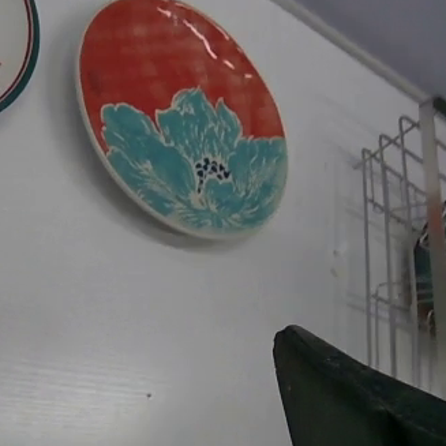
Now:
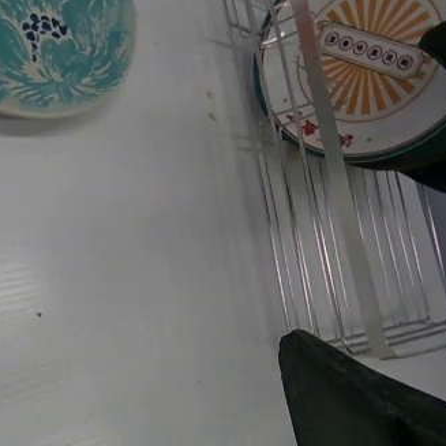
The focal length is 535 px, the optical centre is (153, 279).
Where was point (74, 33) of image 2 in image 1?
[234, 178]
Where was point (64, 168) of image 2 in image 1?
[200, 281]
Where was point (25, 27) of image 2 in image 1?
[197, 166]
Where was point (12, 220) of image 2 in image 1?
[149, 310]
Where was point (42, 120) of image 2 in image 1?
[192, 239]
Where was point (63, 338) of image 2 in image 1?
[162, 423]
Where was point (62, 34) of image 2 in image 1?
[224, 177]
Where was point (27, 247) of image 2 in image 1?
[154, 336]
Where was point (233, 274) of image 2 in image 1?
hidden
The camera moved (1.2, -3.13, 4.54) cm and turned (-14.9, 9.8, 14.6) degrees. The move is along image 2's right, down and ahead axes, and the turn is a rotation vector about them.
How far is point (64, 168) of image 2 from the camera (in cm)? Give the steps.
Match in image 1: (200, 281)
Lens distortion: small
With the camera's turn undone = (200, 281) rotated by (14.9, -9.8, -14.6) degrees = (89, 139)
Parallax in y = 139 - 168 = -29 px
Pixels from centre = 139 - 279 = -140 px
Depth = (focal length * move down - pixels from centre * move ahead) / parallax = (535 * (-3.13) - (-140) * 4.54) / (-29) = (-1674.55 - (-635.6)) / (-29) = -1038.95 / (-29) = 35.8 cm
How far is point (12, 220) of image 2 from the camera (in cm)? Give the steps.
Match in image 1: (149, 310)
Lens distortion: small
With the camera's turn undone = (149, 310) rotated by (14.9, -9.8, -14.6) degrees = (46, 182)
Parallax in y = 182 - 220 = -38 px
Pixels from centre = 182 - 279 = -97 px
Depth = (focal length * move down - pixels from centre * move ahead) / parallax = (535 * (-3.13) - (-97) * 4.54) / (-38) = (-1674.55 - (-440.38)) / (-38) = -1234.17 / (-38) = 32.5 cm
